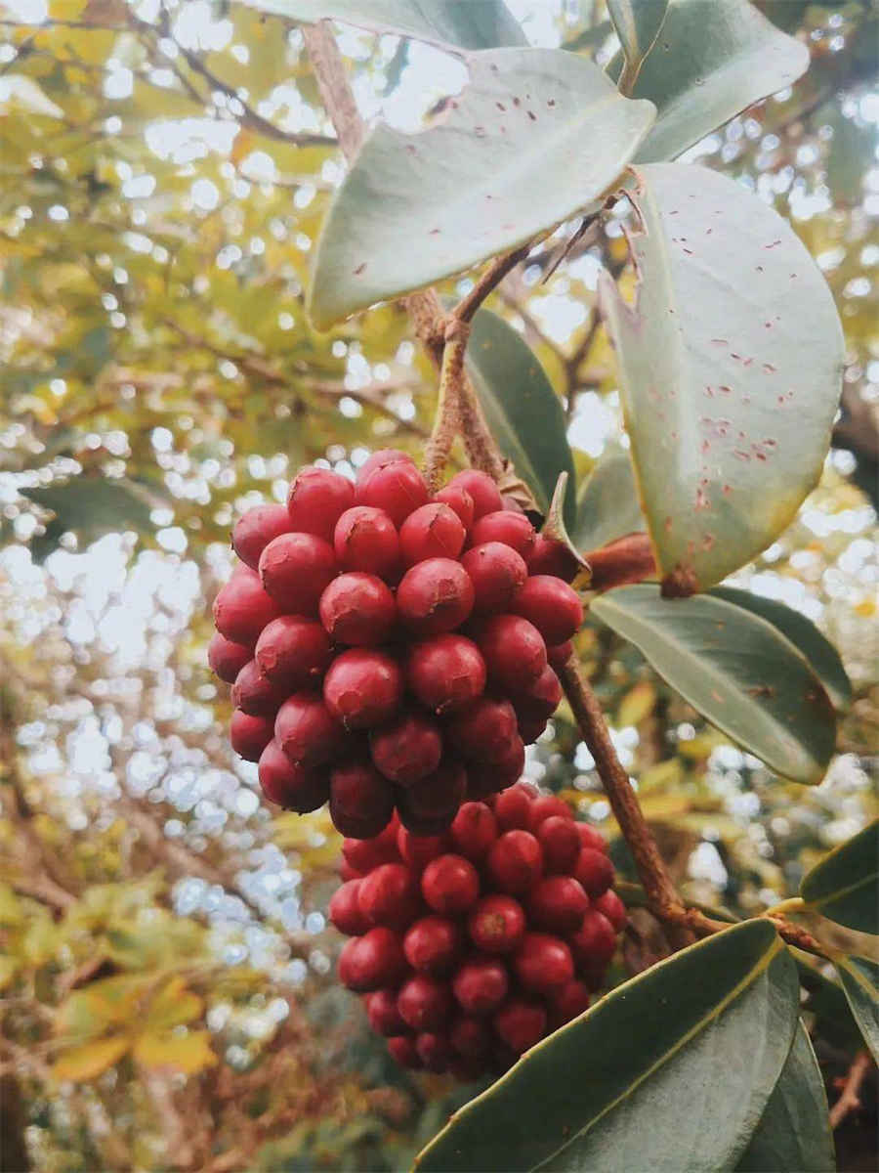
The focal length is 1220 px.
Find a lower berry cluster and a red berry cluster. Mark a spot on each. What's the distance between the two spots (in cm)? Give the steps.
Lower berry cluster: at (477, 931), depth ≈ 16.2 cm
Red berry cluster: at (392, 644), depth ≈ 13.2 cm
Difference across the image ≈ 4.1 cm
Depth difference = 16.2 - 13.2 = 3.0 cm
Straight-line distance = sqrt(difference across the image^2 + depth difference^2) = sqrt(4.1^2 + 3.0^2) = 5.1 cm
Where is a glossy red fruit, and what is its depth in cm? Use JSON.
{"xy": [298, 571], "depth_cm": 13.0}
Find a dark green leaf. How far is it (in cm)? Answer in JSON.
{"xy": [732, 674], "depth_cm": 17.6}
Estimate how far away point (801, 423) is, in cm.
10.7
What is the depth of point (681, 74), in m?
0.143
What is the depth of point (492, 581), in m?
0.129
